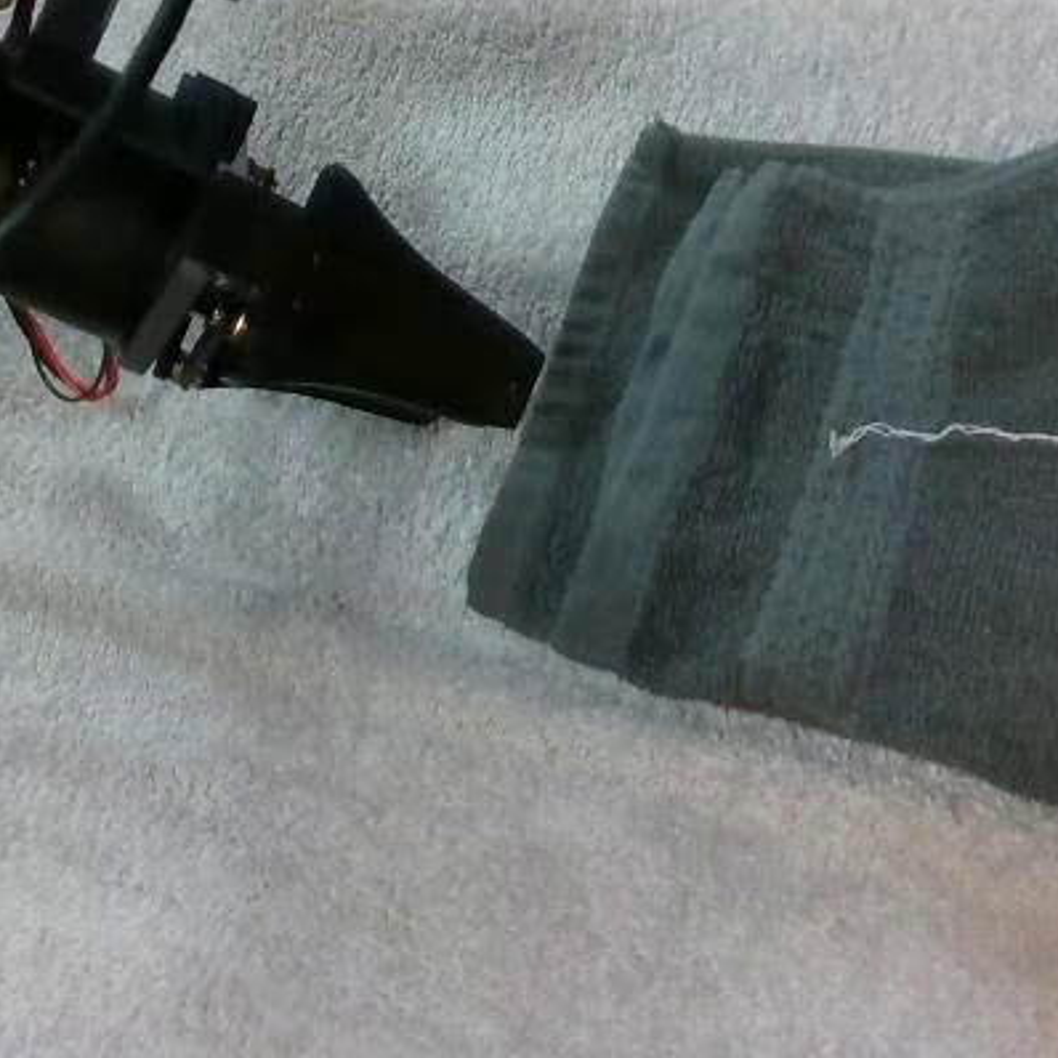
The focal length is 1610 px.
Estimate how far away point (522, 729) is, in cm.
38.8
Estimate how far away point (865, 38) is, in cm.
39.7
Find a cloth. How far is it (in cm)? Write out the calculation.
Pixel: (918, 599)
Opposite edges: (777, 714), (932, 161)
Apparent size = √((932 - 777)² + (714 - 161)²) = 574 px
Physical size ≈ 13.4 cm
Distance from the camera = focal length × physical size / apparent size = 1610 × 13.4 / 574 = 37.6 cm
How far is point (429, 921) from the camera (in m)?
0.385
